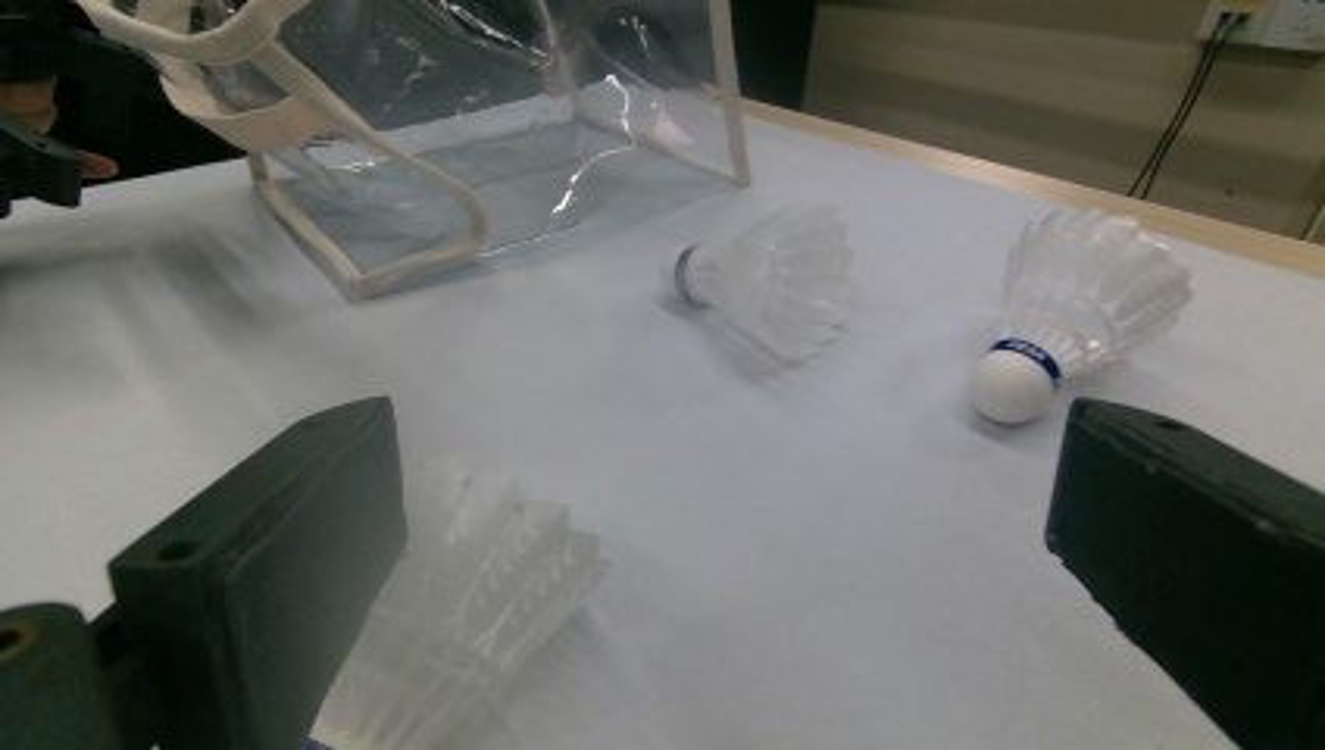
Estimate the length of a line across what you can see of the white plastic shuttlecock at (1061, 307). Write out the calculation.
Actual size ≈ 5.3 cm
Edge pixels: (1019, 244), (1099, 364)
Apparent size = √((1099 − 1019)² + (364 − 244)²) = 144 px
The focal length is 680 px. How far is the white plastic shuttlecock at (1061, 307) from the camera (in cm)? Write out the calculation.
Distance from the camera = focal length × actual size ÷ apparent size = 680 × 5.3 ÷ 144 = 25.0 cm
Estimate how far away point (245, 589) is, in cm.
5.7
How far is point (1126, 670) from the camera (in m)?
0.162
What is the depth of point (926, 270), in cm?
32.9
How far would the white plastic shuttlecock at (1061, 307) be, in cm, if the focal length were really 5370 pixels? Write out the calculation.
Distance from the camera = focal length × actual size ÷ apparent size = 5370 × 5.3 ÷ 144 = 197.6 cm
